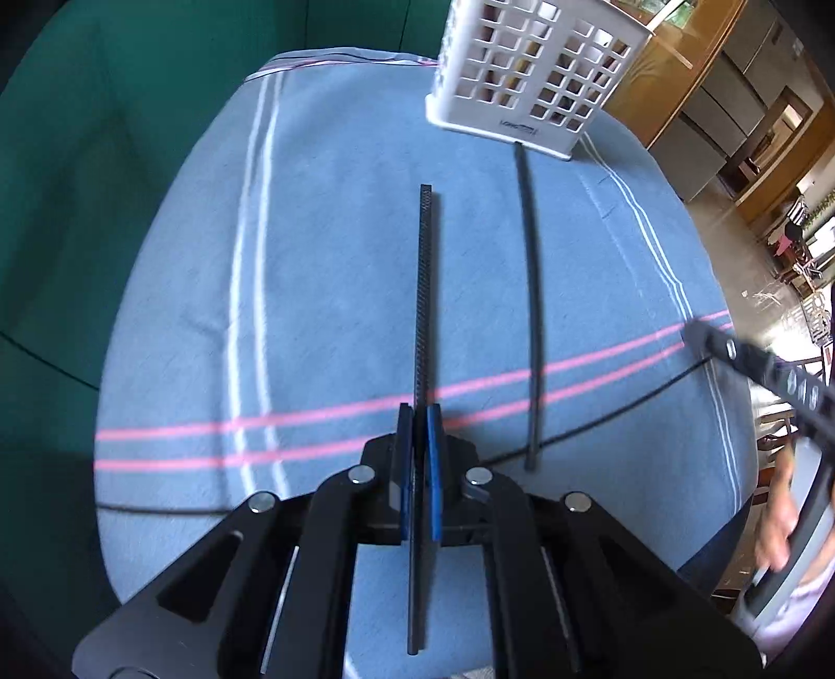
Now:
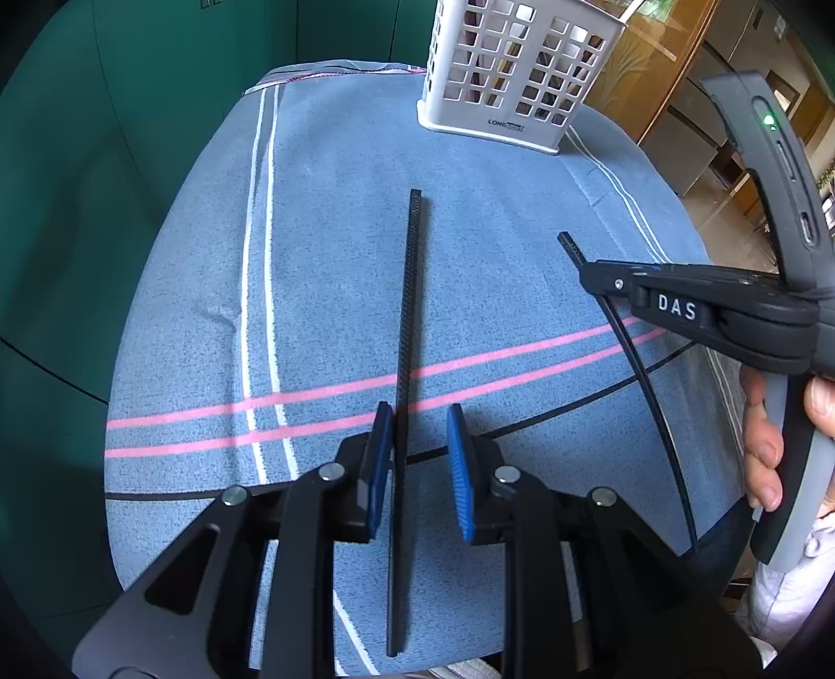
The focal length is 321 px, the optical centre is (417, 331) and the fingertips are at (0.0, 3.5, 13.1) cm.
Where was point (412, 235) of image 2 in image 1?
[424, 234]
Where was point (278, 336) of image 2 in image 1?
[269, 353]
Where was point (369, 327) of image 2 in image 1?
[364, 347]
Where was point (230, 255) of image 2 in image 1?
[221, 261]
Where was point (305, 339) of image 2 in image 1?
[296, 358]
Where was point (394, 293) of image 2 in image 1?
[392, 310]
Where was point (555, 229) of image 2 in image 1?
[562, 243]
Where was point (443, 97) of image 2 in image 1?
[454, 94]
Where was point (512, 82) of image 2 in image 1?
[528, 83]
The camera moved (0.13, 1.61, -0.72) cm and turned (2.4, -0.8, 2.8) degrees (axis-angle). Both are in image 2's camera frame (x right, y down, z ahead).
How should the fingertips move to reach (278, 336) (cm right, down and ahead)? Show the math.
In image 1: (269, 353)
Lens distortion: small
Without the rotation = (269, 353) rotated by (-2.4, 0.8, -2.8) degrees = (275, 373)
Parallax in y = 373 - 336 = 37 px
Pixels from centre = 373 - 331 = 42 px
Depth = (focal length × move down - pixels from centre × move ahead) / parallax = (321 × 1.61 - 42 × (-0.72)) / 37 = (516.81 - (-30.24)) / 37 = 547.05 / 37 = 14.8 cm
Right of the camera ≈ -6.9 cm
Down from the camera ≈ 0.2 cm
From the fingertips = (right, down, depth) - fingertips = (-6.9, 0.2, 14.8) - (0.0, 3.5, 13.1) = (-6.9, -3.3, 1.7) cm
If I closed now, would that point be between the fingertips? no
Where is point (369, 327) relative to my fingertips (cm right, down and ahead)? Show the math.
In image 1: (364, 347)
Lens distortion: small
Without the rotation = (364, 347) rotated by (-2.4, 0.8, -2.8) degrees = (370, 363)
Parallax in y = 363 - 327 = 36 px
Pixels from centre = 363 - 331 = 32 px
Depth = (focal length × move down - pixels from centre × move ahead) / parallax = (321 × 1.61 - 32 × (-0.72)) / 36 = (516.81 - (-23.04)) / 36 = 539.85 / 36 = 15.0 cm
Right of the camera = (x - centre x) × depth / focal length = (369 - 417) × 15.0 / 321 = -2.2 cm
Down from the camera = (y - centre y) × depth / focal length = (327 - 331) × 15.0 / 321 = -0.2 cm
From the fingertips = (right, down, depth) - fingertips = (-2.2, -0.2, 15.0) - (0.0, 3.5, 13.1) = (-2.2, -3.7, 1.9) cm
If I closed now, would that point be between the fingertips? no
